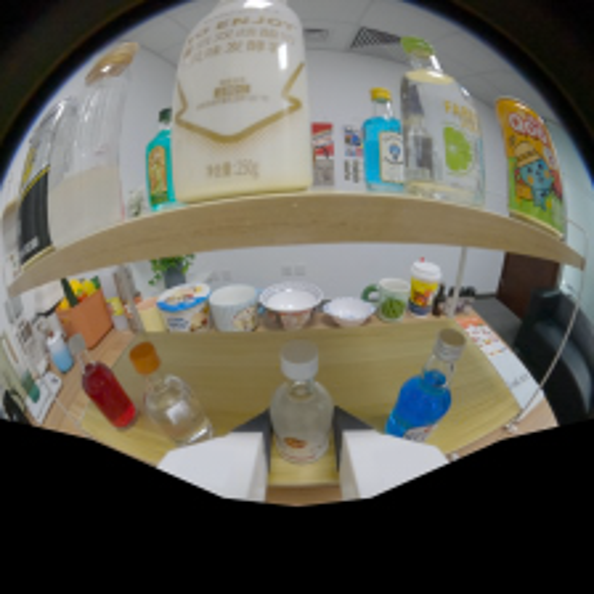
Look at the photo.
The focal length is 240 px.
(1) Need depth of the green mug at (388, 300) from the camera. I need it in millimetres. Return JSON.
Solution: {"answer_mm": 546}
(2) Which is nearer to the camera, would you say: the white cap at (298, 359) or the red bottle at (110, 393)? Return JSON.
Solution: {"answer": "white cap"}
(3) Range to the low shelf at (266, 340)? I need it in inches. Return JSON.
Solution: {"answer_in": 10.9}
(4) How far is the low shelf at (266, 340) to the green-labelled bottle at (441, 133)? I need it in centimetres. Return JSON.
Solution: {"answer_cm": 26.5}
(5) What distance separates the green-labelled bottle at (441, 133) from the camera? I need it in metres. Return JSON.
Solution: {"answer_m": 0.053}
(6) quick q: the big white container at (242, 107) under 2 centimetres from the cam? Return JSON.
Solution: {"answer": false}
